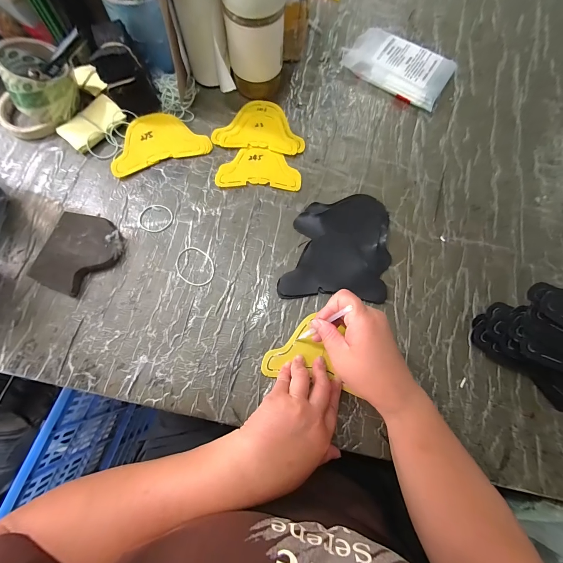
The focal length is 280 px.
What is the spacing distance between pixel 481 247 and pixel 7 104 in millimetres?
746

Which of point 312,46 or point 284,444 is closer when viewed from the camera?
point 284,444

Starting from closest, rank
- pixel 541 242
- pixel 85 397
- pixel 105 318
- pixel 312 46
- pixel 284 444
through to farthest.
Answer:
pixel 284 444 < pixel 105 318 < pixel 541 242 < pixel 312 46 < pixel 85 397

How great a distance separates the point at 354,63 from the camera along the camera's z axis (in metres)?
0.478

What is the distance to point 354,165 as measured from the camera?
44.2 centimetres

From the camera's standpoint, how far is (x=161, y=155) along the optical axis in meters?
0.429

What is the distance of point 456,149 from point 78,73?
62.8 cm

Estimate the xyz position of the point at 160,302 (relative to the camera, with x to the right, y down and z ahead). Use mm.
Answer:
(-160, 27, 371)

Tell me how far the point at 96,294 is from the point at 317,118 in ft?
1.409

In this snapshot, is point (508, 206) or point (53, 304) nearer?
point (53, 304)

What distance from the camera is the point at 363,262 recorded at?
15.12 inches

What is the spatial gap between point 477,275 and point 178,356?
0.420 meters

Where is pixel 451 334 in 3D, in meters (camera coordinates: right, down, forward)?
(0.224, 0.070, 0.368)

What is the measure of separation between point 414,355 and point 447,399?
2.44 inches

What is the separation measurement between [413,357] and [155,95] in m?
0.541

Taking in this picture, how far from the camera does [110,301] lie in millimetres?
369

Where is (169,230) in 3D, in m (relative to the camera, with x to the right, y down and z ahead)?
(-0.161, -0.073, 0.401)

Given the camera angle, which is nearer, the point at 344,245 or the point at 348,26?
the point at 344,245

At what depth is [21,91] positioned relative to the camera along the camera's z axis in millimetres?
382

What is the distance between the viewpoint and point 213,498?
9.57 inches

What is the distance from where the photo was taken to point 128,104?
42.4cm

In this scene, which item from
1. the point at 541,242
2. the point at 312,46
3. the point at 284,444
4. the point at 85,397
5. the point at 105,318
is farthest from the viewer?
the point at 85,397

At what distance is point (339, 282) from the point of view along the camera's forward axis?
37.7 centimetres
